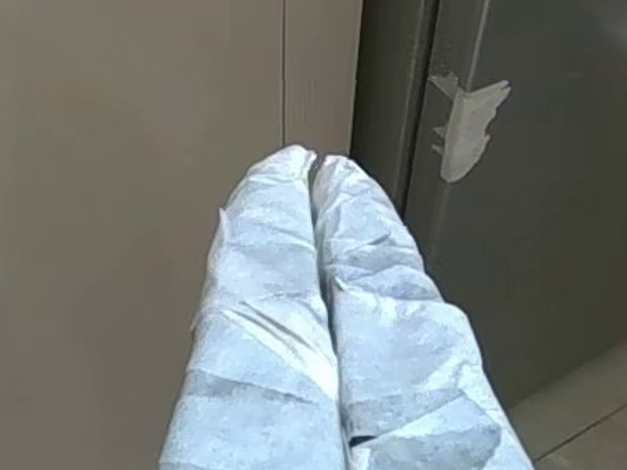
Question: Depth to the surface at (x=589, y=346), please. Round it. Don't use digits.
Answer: One hundred twenty-eight centimetres.

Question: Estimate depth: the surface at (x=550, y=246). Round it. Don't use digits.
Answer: Ninety-four centimetres.

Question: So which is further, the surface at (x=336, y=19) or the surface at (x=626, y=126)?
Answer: The surface at (x=626, y=126).

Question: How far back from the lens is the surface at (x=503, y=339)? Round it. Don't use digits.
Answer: One hundred six centimetres.

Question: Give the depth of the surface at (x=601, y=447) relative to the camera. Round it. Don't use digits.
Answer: One hundred twenty-eight centimetres.

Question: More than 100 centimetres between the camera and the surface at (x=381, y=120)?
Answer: No.

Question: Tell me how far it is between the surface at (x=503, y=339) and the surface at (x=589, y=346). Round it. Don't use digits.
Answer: Twenty-seven centimetres.

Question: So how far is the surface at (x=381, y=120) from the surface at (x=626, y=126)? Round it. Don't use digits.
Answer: Twenty-four centimetres.

